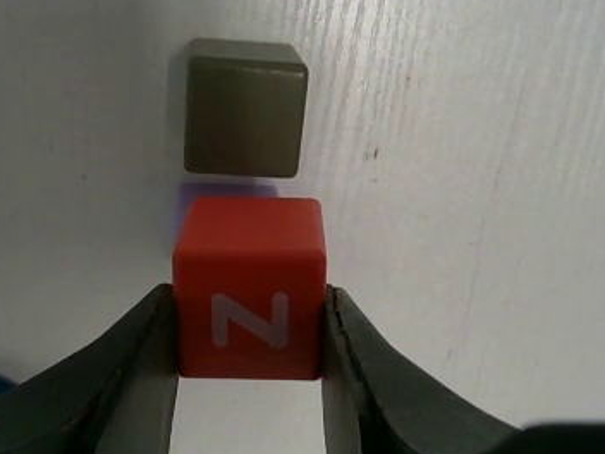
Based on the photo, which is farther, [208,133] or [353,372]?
[208,133]

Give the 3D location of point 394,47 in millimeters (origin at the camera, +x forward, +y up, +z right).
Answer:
(191, 51, 26)

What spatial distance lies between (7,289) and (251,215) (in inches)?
4.09

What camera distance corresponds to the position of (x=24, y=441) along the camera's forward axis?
6.4 centimetres

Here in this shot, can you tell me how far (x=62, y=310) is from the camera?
0.212 metres

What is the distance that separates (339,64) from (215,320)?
9.1cm

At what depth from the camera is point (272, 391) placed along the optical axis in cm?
23.5

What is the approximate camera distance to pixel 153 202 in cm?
20.1

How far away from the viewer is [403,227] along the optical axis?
8.48 inches

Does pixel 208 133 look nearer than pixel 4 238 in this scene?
Yes

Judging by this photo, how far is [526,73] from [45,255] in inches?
6.08

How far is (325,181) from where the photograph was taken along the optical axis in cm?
20.5

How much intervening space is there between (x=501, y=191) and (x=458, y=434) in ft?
0.503

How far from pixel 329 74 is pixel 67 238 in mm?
92

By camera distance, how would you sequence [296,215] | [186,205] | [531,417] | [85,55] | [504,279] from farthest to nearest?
[531,417], [504,279], [186,205], [85,55], [296,215]

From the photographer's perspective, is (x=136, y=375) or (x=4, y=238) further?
(x=4, y=238)

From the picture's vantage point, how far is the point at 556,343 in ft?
0.795

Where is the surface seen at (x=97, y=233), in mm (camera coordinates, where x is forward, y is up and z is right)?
(203, -2, -62)

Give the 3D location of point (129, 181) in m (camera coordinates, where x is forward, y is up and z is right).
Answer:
(0.197, 0.013, -0.051)

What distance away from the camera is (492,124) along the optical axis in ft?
0.672

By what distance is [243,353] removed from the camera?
0.136 meters

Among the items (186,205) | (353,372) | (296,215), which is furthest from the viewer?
(186,205)

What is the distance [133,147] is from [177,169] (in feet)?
0.047
